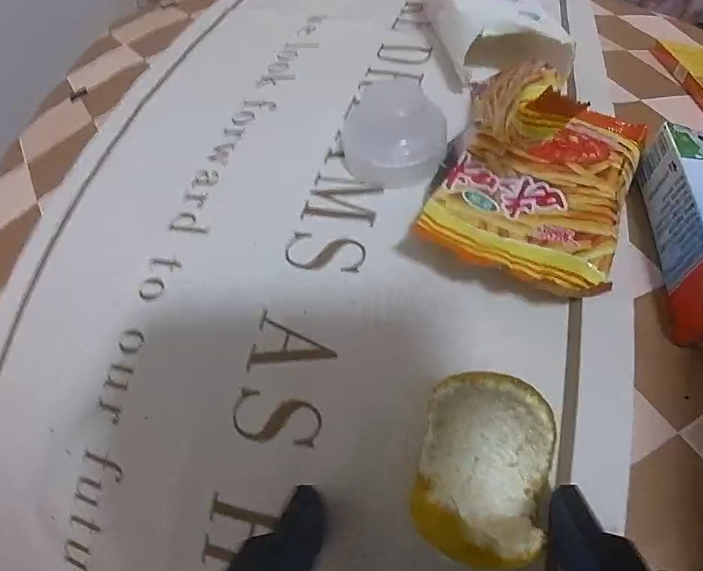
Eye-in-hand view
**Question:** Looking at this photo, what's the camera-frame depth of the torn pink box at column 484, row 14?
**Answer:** roughly 177 millimetres

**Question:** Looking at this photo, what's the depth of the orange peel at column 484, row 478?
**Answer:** roughly 94 millimetres

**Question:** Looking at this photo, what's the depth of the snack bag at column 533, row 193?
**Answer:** roughly 149 millimetres

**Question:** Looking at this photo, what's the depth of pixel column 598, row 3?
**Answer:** roughly 259 millimetres

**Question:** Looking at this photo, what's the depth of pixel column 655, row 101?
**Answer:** roughly 195 millimetres

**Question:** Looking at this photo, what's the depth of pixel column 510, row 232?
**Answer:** roughly 141 millimetres

